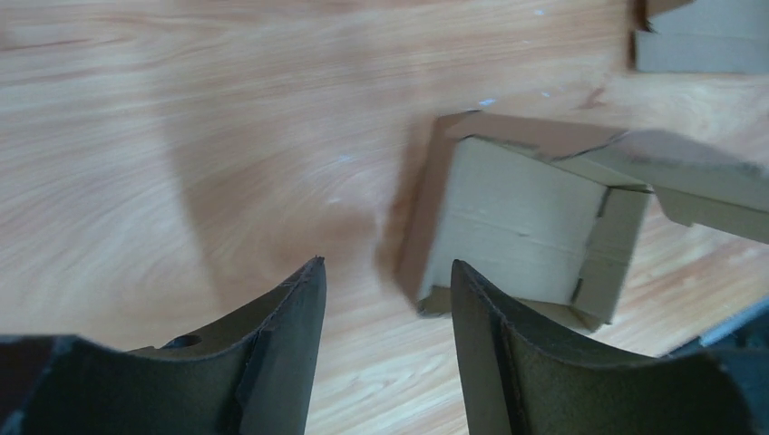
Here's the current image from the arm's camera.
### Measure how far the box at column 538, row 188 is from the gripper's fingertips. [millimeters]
about 114 mm

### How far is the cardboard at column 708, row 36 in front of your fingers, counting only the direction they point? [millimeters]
about 169 mm

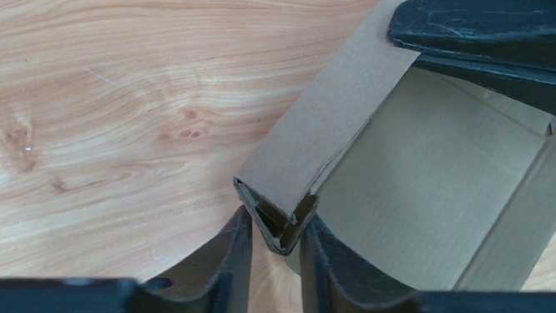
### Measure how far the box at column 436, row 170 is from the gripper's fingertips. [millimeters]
about 101 mm

